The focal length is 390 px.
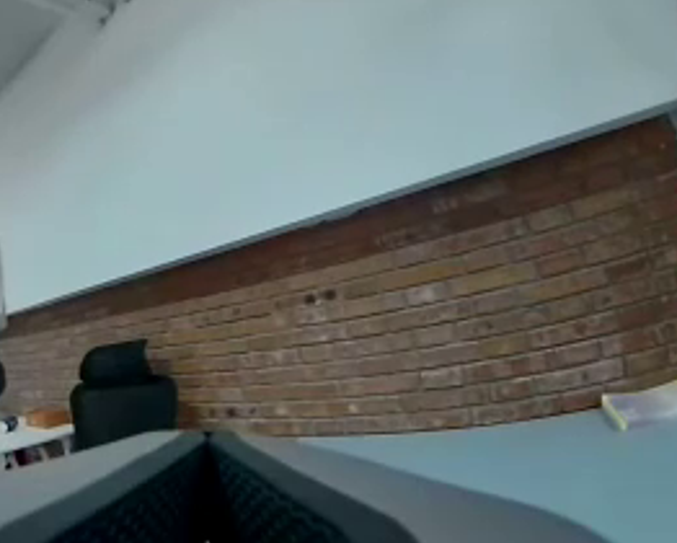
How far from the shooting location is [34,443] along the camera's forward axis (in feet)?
4.537

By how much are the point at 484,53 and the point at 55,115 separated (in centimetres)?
204.8

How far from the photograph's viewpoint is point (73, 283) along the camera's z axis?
5.008 feet

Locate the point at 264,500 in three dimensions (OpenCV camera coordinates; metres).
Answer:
(-0.014, 0.053, 0.084)

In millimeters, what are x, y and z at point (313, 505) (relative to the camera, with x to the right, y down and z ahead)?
(-3, 47, 74)

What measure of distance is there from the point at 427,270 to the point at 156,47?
4.527ft

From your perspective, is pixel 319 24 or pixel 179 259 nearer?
pixel 319 24

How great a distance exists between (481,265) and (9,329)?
8.987 feet

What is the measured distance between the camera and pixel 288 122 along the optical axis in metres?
1.151

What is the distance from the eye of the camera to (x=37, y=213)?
65.68 inches

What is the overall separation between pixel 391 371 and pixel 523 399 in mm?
369

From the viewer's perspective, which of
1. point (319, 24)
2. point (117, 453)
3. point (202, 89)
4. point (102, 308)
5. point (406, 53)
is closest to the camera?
point (117, 453)

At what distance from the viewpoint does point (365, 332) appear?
3.939 ft

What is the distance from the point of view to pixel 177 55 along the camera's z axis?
52.09 inches

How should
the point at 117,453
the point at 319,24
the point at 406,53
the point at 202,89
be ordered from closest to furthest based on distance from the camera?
1. the point at 117,453
2. the point at 406,53
3. the point at 319,24
4. the point at 202,89

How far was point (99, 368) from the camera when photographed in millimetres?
1310

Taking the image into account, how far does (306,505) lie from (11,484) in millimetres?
63

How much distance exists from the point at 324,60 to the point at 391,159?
38.2 cm

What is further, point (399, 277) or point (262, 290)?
point (262, 290)

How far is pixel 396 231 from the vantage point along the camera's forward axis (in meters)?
1.176

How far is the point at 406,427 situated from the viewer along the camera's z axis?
1147 millimetres

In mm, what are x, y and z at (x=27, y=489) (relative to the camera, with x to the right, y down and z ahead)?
(-60, 47, 58)

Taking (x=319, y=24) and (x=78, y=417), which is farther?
(x=78, y=417)
